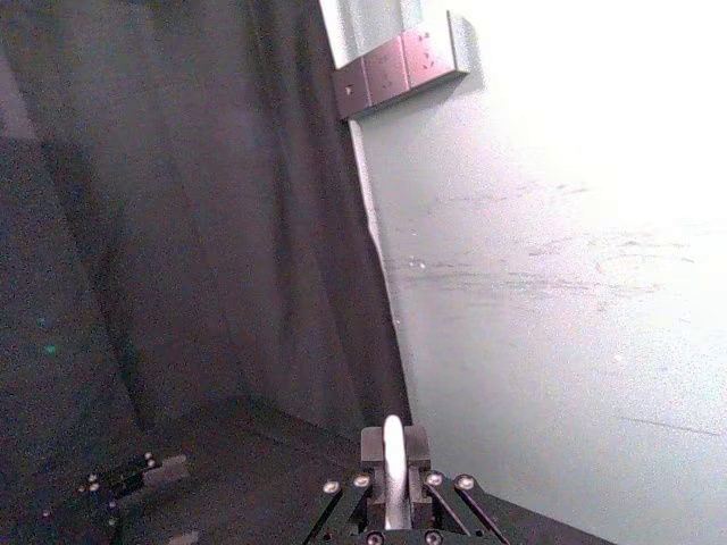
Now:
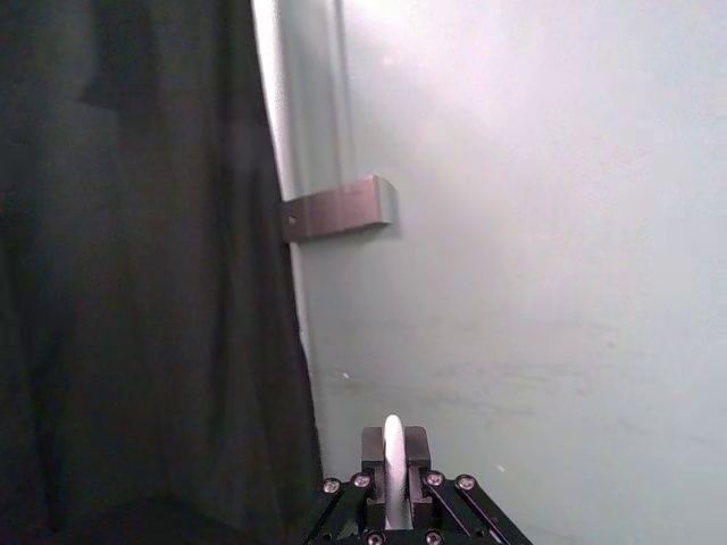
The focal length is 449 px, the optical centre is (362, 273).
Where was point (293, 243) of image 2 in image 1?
[352, 120]
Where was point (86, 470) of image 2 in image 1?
[164, 372]
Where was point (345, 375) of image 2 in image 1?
[422, 265]
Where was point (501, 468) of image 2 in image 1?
[618, 357]
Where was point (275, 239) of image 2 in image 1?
[331, 116]
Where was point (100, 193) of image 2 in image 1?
[130, 75]
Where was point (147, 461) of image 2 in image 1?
[222, 363]
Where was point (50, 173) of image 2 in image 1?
[71, 53]
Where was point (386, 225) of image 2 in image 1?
[464, 75]
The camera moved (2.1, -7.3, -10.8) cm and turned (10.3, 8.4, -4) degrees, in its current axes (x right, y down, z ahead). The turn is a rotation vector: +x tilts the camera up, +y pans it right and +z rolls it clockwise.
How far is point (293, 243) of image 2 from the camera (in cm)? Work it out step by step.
In image 1: (352, 120)
Lens distortion: small
Corrected for the turn = (352, 120) rotated by (-10.3, -8.4, 4) degrees = (295, 202)
Shift in y = 202 - 243 = -41 px
Pixels from centre = 202 - 273 = -71 px
Depth = (focal length × move down - pixels from centre × move ahead) / shift = (449 × (-7.3) - (-71) × (-10.8)) / (-41) = (-3277.7 - 766.8) / (-41) = -4044.5 / (-41) = 98.6 cm
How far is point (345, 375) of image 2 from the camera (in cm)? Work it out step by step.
In image 1: (422, 265)
Lens distortion: small
Corrected for the turn = (422, 265) rotated by (-10.3, -8.4, 4) degrees = (354, 348)
Shift in y = 348 - 375 = -27 px
Pixels from centre = 348 - 273 = 75 px
Depth = (focal length × move down - pixels from centre × move ahead) / shift = (449 × (-7.3) - 75 × (-10.8)) / (-27) = (-3277.7 - (-810)) / (-27) = -2467.7 / (-27) = 91.4 cm
